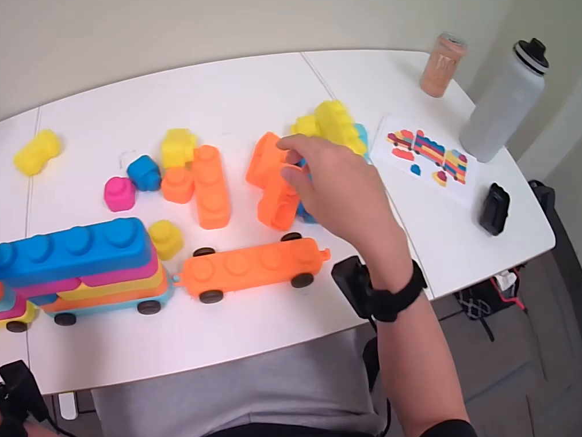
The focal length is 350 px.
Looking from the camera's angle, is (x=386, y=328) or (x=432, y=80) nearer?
(x=386, y=328)

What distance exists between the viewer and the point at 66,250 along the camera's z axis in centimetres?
28.6

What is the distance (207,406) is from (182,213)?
0.940 ft

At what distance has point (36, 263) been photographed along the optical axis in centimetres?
27.7

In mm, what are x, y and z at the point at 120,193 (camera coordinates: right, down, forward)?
(-248, -41, 476)

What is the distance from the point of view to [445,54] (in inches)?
26.13

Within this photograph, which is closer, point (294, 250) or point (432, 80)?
point (294, 250)

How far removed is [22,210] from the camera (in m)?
0.467

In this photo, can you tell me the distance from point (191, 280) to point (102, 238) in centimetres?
15.2

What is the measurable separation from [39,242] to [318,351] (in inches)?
16.73

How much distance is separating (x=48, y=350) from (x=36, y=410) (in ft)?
0.545

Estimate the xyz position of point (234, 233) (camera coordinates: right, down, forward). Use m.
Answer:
(-0.082, 0.021, 0.507)

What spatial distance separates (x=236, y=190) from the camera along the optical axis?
538 millimetres

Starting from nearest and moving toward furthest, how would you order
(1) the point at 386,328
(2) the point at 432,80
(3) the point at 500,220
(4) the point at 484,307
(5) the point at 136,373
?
(1) the point at 386,328, (5) the point at 136,373, (3) the point at 500,220, (2) the point at 432,80, (4) the point at 484,307

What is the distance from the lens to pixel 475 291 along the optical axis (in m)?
1.252

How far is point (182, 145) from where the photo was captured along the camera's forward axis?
50.0 cm

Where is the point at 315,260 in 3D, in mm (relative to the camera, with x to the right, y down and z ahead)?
(33, 56, 475)

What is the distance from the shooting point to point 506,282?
1.169 m

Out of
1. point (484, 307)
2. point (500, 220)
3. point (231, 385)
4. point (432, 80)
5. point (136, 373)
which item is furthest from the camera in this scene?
point (484, 307)

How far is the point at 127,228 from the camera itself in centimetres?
30.3

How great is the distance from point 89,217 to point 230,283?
0.257m

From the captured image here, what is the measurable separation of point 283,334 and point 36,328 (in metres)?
0.352

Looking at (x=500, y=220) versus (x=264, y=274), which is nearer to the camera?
(x=264, y=274)
